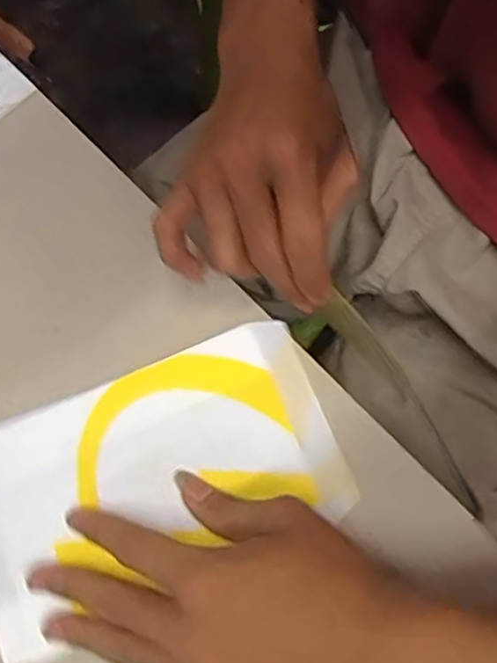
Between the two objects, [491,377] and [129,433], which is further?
[491,377]

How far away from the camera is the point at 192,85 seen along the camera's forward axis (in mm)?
1228

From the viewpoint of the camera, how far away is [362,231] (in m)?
0.46

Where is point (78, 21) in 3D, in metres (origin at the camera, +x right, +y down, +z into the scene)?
(-0.320, -0.584, 1.205)

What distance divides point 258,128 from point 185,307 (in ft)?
0.38

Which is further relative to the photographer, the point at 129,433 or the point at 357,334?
the point at 357,334

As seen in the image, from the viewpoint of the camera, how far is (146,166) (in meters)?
0.50

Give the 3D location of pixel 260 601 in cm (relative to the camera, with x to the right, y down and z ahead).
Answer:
(0.5, 10.8, 28.5)

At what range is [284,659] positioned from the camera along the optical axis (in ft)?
0.93

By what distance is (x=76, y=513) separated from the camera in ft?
1.15

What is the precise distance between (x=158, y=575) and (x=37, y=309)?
0.16 metres

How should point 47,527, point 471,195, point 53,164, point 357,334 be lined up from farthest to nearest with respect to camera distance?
point 357,334
point 471,195
point 53,164
point 47,527

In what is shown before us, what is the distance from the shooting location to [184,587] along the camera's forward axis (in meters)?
0.29

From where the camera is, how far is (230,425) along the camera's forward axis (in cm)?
36.2

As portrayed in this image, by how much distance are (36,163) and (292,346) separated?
188mm

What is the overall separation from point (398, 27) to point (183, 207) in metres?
0.23

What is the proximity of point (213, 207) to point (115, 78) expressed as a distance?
102.8cm

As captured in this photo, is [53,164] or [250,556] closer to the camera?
[250,556]

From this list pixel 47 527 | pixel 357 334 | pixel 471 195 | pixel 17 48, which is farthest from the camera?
pixel 17 48

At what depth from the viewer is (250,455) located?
35.9cm

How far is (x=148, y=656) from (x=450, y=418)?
23.7 cm

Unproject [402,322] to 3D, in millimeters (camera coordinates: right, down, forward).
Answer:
(110, -8, 484)

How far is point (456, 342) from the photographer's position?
0.46 m
